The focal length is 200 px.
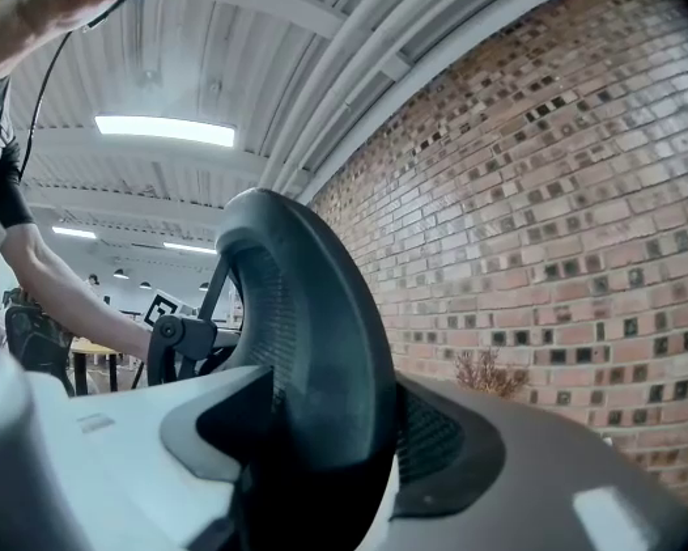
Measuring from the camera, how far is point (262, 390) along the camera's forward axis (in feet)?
0.282

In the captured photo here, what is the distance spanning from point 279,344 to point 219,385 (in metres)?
0.045

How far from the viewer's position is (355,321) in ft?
0.261

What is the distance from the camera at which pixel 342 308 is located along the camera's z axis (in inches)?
3.24

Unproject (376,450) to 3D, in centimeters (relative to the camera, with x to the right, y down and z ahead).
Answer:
(1.4, 7.5, 6.8)

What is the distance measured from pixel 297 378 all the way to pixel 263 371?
0.059ft

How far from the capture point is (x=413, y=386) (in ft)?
0.255

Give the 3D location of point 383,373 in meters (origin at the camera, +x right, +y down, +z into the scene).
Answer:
(0.017, 0.041, 0.077)

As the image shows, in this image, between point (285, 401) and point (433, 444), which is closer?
point (433, 444)

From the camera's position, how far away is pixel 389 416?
0.074 metres

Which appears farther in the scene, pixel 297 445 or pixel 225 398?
pixel 297 445

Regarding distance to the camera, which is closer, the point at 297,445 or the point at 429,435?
the point at 429,435

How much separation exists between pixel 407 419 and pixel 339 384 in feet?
0.112

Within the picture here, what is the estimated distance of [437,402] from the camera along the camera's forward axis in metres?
0.065

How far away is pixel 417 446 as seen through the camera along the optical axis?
66mm

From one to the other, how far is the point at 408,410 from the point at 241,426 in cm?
7.3

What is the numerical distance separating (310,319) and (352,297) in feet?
0.080

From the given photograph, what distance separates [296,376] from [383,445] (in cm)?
5.4

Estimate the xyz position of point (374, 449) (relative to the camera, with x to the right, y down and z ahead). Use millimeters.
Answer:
(14, 74, 68)

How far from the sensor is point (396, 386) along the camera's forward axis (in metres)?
0.082

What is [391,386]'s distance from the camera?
0.078 metres
